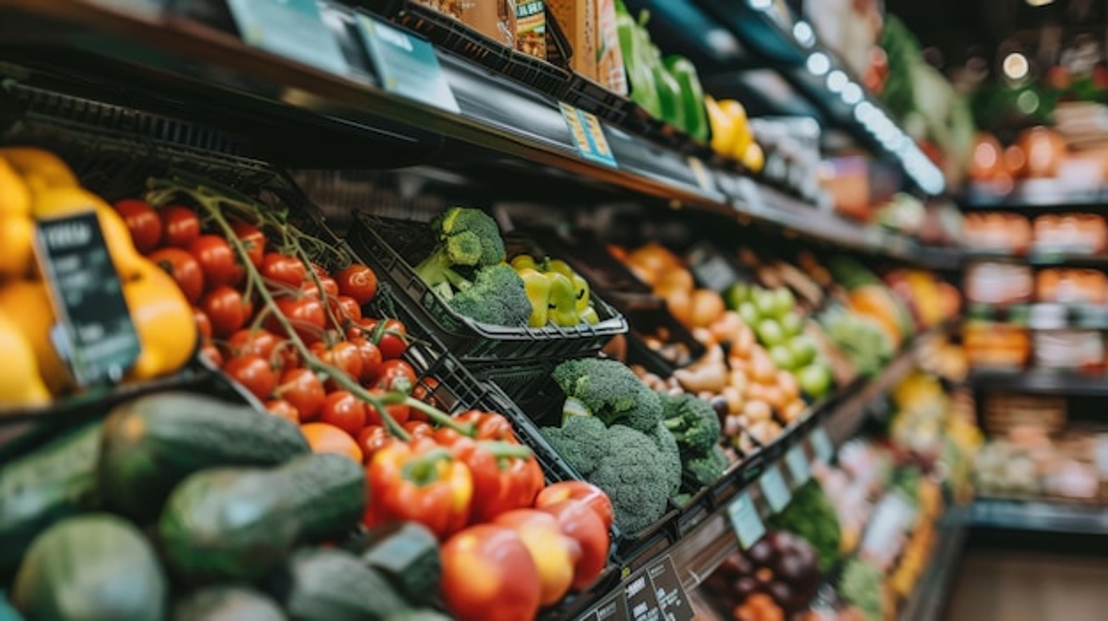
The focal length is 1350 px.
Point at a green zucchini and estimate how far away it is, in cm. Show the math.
Pixel: (183, 446)
Opposite edges: (100, 464), (294, 425)
Apparent span = √((294 - 100)² + (464 - 425)²) = 198 px
True span ≈ 12.3 cm
Distance from the camera = focal length · true span / apparent span = 1350 · 12.3 / 198 = 83.9 cm
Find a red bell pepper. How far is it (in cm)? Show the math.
Pixel: (420, 487)
Opposite edges: (367, 473), (471, 501)
Apparent span = √((471 - 367)² + (501 - 473)²) = 108 px
True span ≈ 7.9 cm
Distance from the camera = focal length · true span / apparent span = 1350 · 7.9 / 108 = 98.8 cm
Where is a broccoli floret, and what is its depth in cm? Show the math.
Pixel: (609, 391)
Opposite edges: (558, 365), (661, 418)
Apparent span = √((661 - 558)² + (418 - 365)²) = 116 px
True span ≈ 11.9 cm
Distance from the camera = focal length · true span / apparent span = 1350 · 11.9 / 116 = 138.5 cm
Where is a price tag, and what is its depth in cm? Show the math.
Pixel: (85, 299)
Opposite edges: (62, 216), (108, 381)
Apparent span = √((108 - 62)² + (381 - 216)²) = 171 px
True span ≈ 10.8 cm
Distance from the camera = focal length · true span / apparent span = 1350 · 10.8 / 171 = 85.3 cm
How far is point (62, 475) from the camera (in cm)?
83.3
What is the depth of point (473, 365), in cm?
128.2
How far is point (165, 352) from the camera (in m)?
0.910
